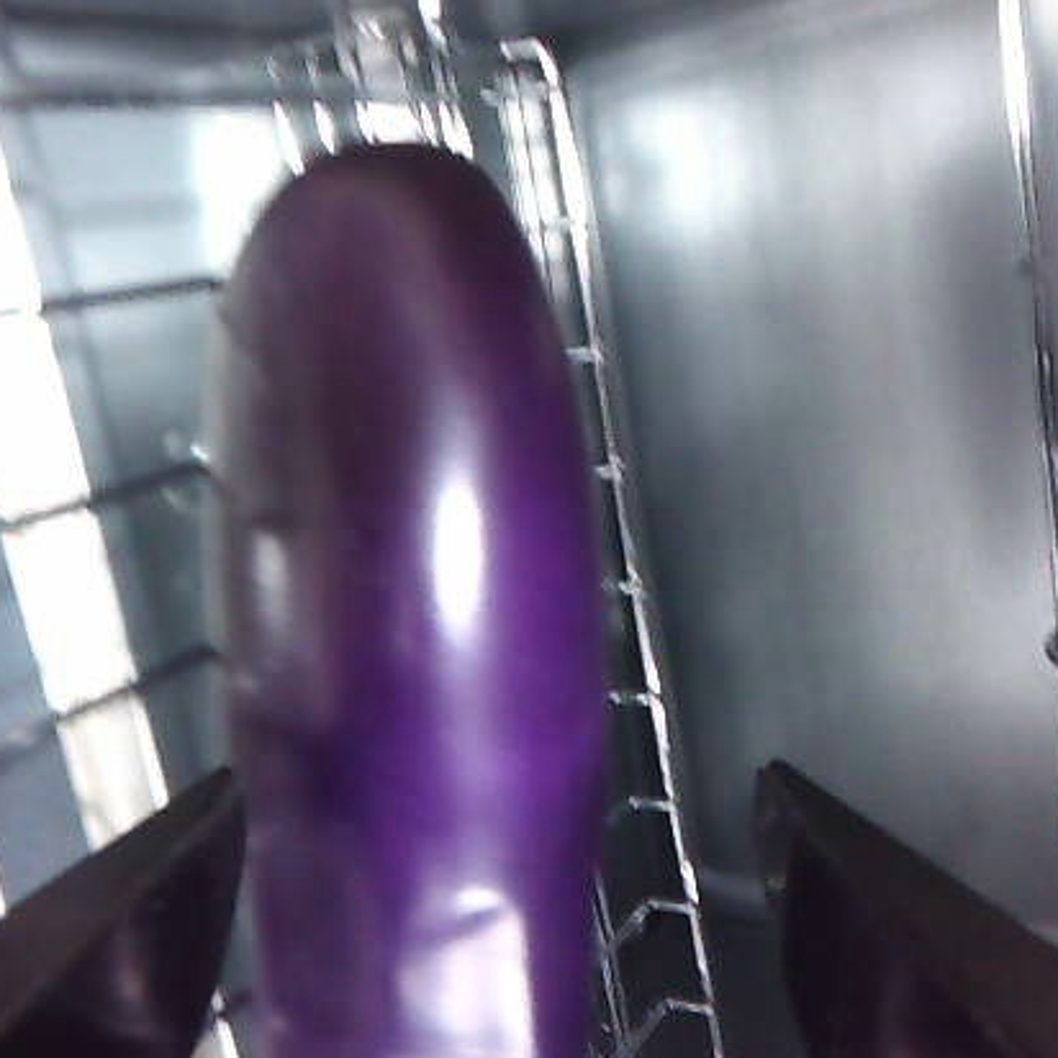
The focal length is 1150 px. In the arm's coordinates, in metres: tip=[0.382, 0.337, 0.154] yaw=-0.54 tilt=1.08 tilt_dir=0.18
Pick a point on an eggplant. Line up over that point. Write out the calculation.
Eggplant: at (412, 656)
Spot straight below the gripper: (507, 803)
Error right in the picture ~ -0.019 m
Error up in the picture ~ 0.013 m
Picture right, in the arm's axes = (cos(yaw), sin(yaw)) = (cos(-0.54), sin(-0.54)) = (0.858, -0.514)
Picture up, in the arm's axes = (-sin(yaw), cos(yaw)) = (0.514, 0.858)
Move = error right * picture right + error up * picture up = -0.019 * (0.858, -0.514) + 0.013 * (0.514, 0.858) = (-0.010, 0.021) m
Target = tip + move = (0.382, 0.337) + (-0.010, 0.021) = (0.372, 0.358) m
Distance to move = sqrt((-0.010)**2 + 0.021**2) = 0.023 m
Already lined up (within 0.02 m)? 0.023 >= 0.02, so no
